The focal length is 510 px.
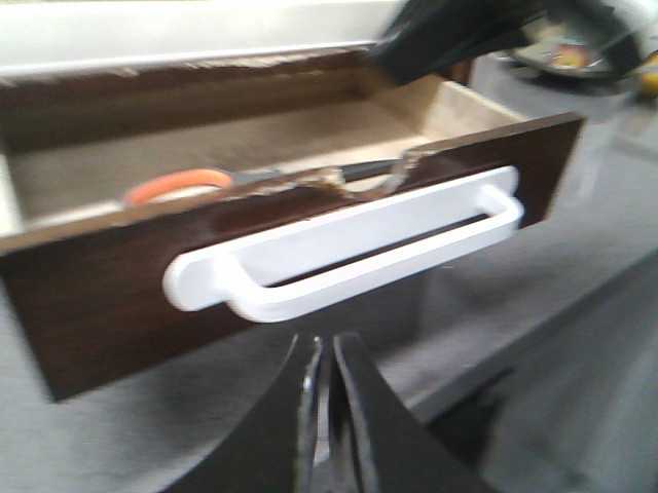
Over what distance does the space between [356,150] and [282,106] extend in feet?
0.283

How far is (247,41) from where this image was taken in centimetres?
28.2

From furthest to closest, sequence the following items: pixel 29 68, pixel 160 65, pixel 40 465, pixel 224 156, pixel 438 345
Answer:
pixel 438 345 → pixel 224 156 → pixel 40 465 → pixel 160 65 → pixel 29 68

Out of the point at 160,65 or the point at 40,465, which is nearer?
the point at 160,65

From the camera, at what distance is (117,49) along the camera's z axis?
249 mm

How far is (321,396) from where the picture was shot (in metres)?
0.084

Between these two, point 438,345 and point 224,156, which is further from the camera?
point 438,345

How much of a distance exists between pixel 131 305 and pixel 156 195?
114 mm

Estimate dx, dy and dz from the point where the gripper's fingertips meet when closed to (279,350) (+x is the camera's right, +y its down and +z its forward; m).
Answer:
(-0.037, 0.060, 0.261)

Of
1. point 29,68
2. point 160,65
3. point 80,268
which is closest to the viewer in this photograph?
point 80,268

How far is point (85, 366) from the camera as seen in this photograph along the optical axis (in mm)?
204

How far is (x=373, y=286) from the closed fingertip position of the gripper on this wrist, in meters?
0.110

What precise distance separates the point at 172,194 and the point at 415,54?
0.162m

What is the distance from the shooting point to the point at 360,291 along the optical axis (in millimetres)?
221

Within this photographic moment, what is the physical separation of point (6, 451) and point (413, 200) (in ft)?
0.910

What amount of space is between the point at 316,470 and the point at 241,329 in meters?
0.130

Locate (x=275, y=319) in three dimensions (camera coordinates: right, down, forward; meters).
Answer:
(-0.022, 0.037, 0.201)

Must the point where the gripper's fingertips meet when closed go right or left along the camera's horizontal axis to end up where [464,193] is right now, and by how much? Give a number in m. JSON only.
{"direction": "right", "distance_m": 0.073}

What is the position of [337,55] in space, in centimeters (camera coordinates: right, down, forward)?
(0.5, -10.4, 31.2)

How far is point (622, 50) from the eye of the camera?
0.643ft

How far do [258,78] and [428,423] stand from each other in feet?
0.907

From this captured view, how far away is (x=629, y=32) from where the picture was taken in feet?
0.635

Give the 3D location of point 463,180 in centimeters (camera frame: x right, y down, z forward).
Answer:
(7.1, -2.4, 27.0)

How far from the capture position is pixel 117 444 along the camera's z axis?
30.8cm

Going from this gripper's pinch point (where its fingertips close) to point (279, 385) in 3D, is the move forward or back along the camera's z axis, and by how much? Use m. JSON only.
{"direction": "back", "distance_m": 0.030}

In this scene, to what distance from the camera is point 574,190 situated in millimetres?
620
